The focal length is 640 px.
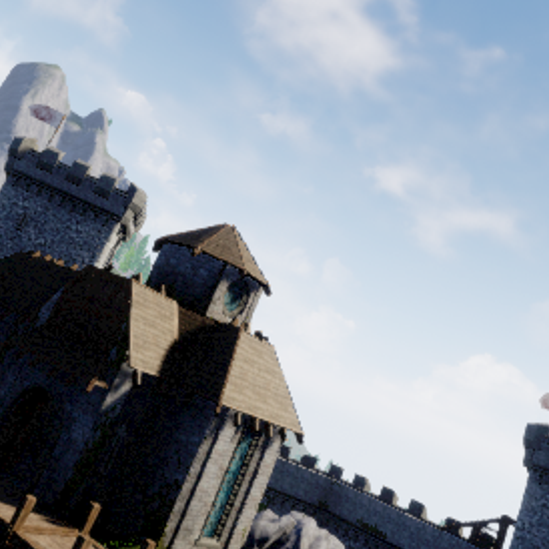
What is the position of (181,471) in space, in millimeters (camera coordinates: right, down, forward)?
(-3558, 7553, 26799)

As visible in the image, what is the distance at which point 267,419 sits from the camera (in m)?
29.2

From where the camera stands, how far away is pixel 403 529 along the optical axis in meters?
56.3

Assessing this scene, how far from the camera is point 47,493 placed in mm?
25804

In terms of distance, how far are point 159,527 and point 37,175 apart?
3719 centimetres

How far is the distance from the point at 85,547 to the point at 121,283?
10.7 meters

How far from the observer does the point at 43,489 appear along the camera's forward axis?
85.2ft

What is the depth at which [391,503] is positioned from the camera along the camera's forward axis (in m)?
61.5

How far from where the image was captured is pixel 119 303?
27.8m

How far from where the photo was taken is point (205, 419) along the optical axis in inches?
1068

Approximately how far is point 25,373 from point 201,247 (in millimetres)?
9269

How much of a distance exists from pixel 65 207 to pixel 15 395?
3002cm

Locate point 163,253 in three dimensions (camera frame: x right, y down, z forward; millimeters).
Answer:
(-5432, -1292, 32540)

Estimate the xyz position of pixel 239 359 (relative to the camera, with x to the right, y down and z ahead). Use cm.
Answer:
(-142, 348, 2878)

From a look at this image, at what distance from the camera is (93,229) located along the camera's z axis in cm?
5585

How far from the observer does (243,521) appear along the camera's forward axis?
30.1 metres

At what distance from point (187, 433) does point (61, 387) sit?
18.0ft

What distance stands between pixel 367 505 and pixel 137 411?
120 ft
